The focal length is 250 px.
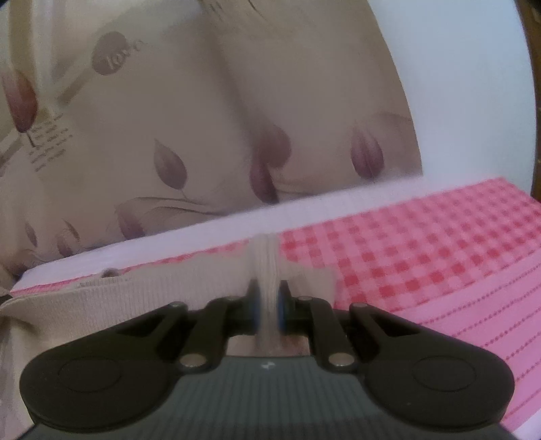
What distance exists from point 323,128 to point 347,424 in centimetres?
33.6

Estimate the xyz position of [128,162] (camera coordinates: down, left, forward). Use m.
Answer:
(-0.105, 0.234, 0.370)

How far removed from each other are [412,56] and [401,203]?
0.771 ft

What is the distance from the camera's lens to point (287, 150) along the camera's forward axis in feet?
1.067

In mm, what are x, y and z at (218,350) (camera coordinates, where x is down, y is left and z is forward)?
(33, 13, 61)

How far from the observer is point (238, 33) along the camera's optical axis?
0.772 feet

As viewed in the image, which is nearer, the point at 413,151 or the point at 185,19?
the point at 185,19

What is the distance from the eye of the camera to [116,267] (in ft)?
1.201

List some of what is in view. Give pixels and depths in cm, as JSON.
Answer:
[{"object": "white wall", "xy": [456, 85], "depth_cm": 28.5}]

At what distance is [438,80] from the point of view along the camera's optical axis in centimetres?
28.8

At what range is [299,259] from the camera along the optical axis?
26.0 cm

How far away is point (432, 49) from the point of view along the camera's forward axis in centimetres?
26.1

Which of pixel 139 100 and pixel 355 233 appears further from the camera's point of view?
pixel 139 100

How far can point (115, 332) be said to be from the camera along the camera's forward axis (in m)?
0.062

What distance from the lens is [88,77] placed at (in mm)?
285

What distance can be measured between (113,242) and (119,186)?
127mm

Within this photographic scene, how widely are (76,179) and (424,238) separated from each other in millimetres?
549

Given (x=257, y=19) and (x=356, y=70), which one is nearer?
(x=257, y=19)
